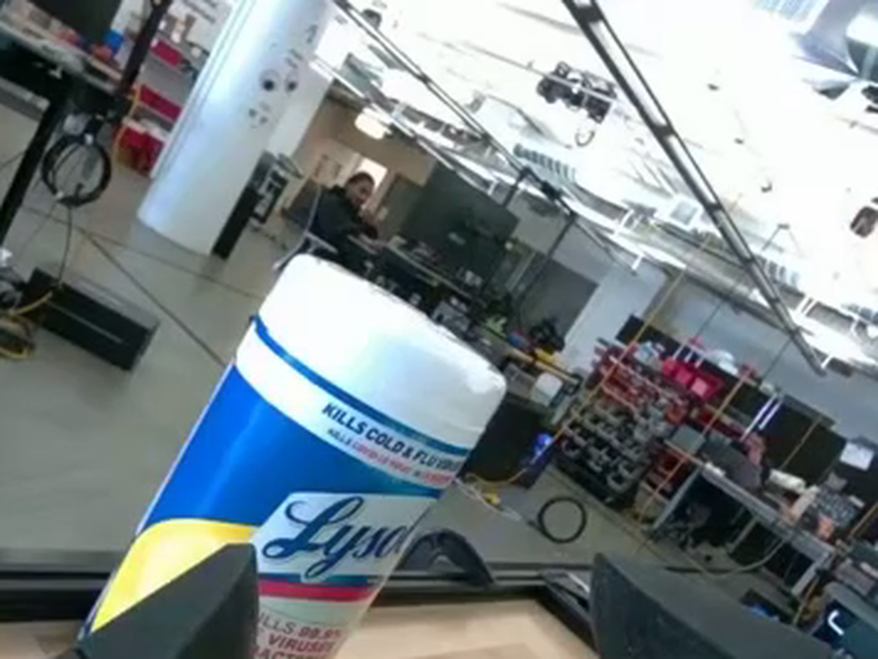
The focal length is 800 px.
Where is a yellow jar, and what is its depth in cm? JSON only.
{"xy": [326, 519], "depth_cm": 29.5}
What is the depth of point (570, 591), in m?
0.699
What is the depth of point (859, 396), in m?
4.761
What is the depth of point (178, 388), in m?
2.808
